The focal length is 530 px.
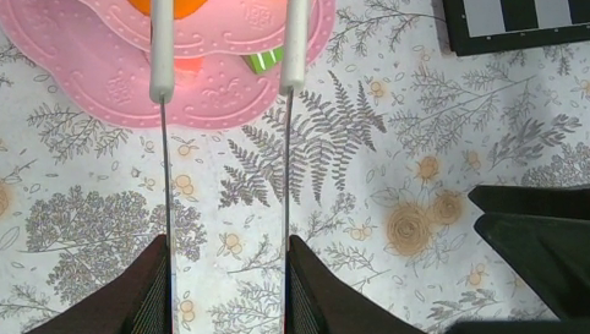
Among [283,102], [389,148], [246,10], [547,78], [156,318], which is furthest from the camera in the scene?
[547,78]

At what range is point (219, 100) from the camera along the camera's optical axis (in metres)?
0.404

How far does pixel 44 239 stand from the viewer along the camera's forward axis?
0.366 metres

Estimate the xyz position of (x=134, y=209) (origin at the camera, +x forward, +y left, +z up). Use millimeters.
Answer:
(388, 122, -32)

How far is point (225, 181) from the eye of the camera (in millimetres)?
412

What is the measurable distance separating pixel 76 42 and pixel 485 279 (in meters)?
0.394

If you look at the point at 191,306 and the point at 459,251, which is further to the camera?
the point at 459,251

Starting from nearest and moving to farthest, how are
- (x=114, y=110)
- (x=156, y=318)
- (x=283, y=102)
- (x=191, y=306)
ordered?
(x=156, y=318) → (x=114, y=110) → (x=191, y=306) → (x=283, y=102)

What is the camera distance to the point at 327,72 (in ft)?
1.456

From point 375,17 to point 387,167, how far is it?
12.8 centimetres

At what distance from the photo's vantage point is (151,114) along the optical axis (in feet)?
1.252

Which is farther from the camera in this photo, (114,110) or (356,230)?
(356,230)

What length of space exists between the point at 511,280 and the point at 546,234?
0.621 ft

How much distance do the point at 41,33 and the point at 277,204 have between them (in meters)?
0.218

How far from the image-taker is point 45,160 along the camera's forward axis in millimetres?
369

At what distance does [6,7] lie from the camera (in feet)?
1.139

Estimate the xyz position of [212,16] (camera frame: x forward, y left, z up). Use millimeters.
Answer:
(309, 50, 89)

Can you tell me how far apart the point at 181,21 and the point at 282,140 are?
151 mm

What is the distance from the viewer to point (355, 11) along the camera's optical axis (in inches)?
17.91

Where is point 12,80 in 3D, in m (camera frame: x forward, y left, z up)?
(0.365, 0.206, 0.064)

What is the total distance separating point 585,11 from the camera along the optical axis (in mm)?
505

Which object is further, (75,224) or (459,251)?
(459,251)

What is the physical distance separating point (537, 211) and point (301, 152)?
0.180 meters
